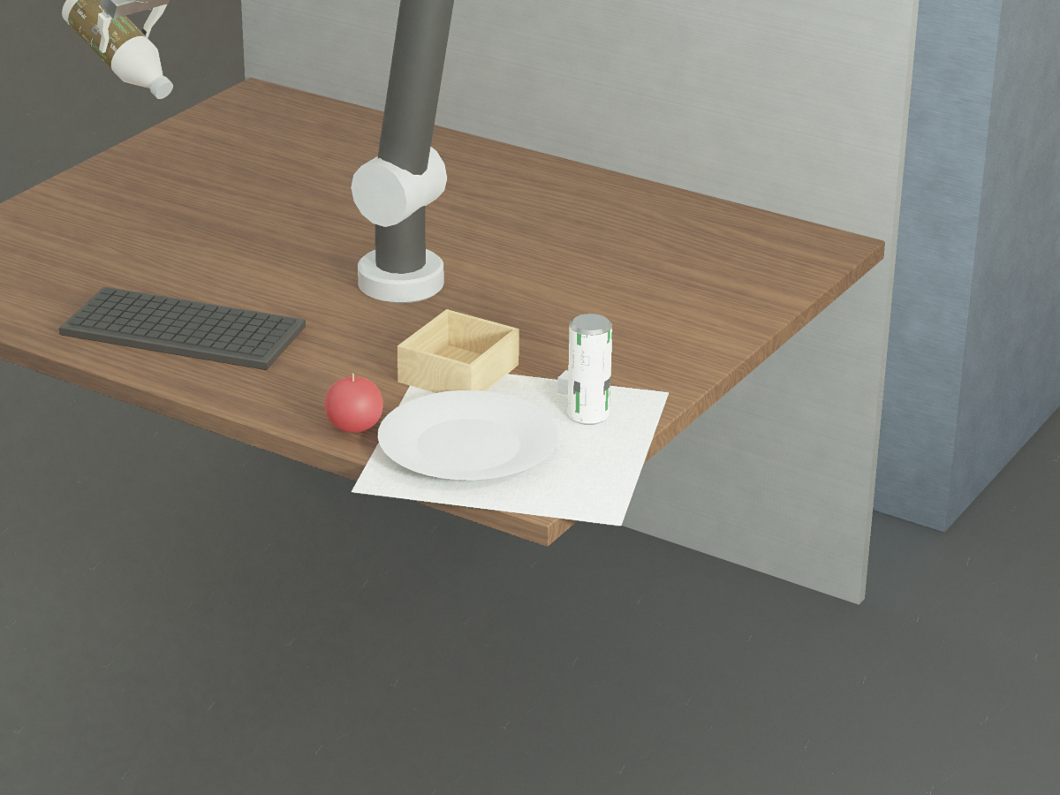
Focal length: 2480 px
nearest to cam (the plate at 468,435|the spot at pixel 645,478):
The plate at 468,435
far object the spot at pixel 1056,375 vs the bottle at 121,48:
The spot at pixel 1056,375
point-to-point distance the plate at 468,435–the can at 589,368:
0.17 m
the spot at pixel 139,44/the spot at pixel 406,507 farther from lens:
The spot at pixel 406,507
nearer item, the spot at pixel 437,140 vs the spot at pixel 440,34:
The spot at pixel 440,34
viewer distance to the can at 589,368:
3.08 m
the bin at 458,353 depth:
3.28 m
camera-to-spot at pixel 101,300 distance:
3.37 m
